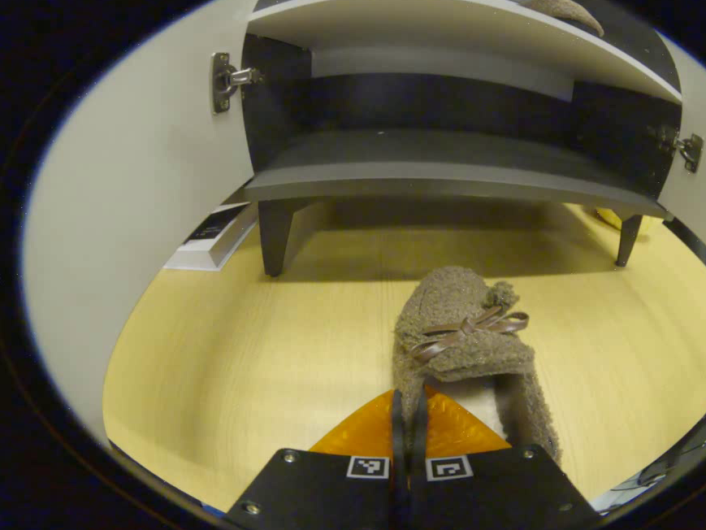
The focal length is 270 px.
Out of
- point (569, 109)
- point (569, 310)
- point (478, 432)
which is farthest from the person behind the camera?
point (569, 109)

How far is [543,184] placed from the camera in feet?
0.511

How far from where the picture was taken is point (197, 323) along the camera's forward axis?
0.236 m

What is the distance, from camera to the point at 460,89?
27.0 cm

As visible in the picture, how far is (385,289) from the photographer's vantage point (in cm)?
24.1

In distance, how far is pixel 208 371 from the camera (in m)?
0.191

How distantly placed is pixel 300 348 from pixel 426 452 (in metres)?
0.151

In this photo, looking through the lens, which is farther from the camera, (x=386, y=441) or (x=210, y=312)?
(x=210, y=312)

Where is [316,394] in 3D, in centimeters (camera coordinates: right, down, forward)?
(-3.1, 10.8, 17.0)

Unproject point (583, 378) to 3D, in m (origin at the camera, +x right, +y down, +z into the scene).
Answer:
(0.182, 0.110, 0.129)

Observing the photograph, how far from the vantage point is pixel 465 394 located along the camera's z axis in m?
0.146

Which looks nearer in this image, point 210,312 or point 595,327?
point 595,327

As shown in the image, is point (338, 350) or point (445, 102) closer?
point (338, 350)

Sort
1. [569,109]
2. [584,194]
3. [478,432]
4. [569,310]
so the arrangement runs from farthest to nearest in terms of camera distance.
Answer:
1. [569,109]
2. [569,310]
3. [584,194]
4. [478,432]

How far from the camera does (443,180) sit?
0.166 metres

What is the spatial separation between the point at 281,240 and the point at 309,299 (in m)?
0.073

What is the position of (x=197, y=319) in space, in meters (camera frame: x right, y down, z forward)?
(-0.171, 0.065, 0.239)

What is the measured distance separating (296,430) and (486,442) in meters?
0.134

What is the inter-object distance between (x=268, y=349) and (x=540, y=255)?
12.18 inches

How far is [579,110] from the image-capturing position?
0.224m

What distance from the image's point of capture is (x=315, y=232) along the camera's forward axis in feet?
1.079

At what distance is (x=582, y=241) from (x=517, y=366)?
0.291 metres

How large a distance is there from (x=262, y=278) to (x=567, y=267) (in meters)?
0.349
